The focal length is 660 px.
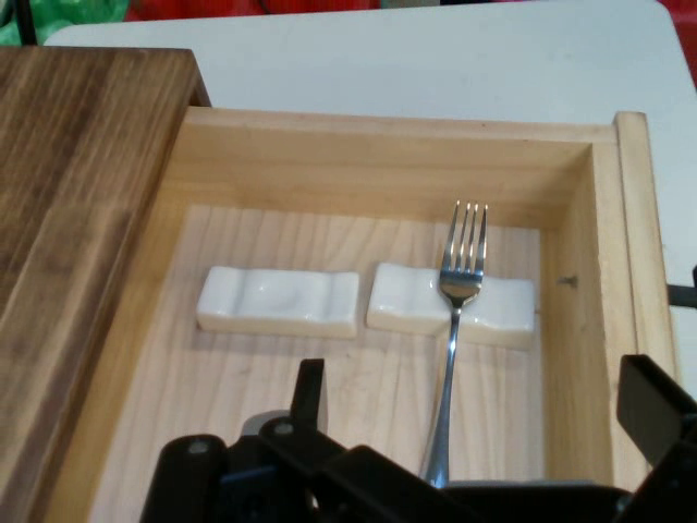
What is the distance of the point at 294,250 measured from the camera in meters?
0.475

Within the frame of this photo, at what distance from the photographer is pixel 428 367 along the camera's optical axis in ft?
1.375

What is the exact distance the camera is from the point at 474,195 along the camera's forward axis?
44.5 cm

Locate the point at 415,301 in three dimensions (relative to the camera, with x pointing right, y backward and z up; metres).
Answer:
(0.043, -0.423, -0.026)

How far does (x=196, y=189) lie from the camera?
1.584 feet

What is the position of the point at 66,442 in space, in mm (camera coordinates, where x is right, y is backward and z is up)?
(-131, -308, -84)

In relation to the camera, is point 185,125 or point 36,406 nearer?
point 36,406

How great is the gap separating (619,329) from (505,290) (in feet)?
0.327

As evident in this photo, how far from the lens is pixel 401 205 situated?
0.466m

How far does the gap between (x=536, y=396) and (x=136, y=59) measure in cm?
32.9

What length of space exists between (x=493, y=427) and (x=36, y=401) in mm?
251

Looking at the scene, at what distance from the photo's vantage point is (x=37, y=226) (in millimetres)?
362

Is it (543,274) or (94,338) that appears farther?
(543,274)

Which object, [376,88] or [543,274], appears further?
[376,88]

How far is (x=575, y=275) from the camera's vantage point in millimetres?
393

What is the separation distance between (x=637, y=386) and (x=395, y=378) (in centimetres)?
26.5

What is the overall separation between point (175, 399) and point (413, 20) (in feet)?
1.398

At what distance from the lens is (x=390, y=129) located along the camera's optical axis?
0.410 metres

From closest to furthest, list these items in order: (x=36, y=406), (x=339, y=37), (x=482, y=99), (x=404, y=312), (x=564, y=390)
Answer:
(x=36, y=406), (x=564, y=390), (x=404, y=312), (x=482, y=99), (x=339, y=37)

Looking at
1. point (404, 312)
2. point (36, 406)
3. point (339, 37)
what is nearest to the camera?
point (36, 406)

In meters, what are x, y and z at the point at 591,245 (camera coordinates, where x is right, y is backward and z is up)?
(0.136, -0.370, 0.009)

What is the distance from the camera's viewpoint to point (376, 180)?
1.465ft

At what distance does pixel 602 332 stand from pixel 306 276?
0.192m
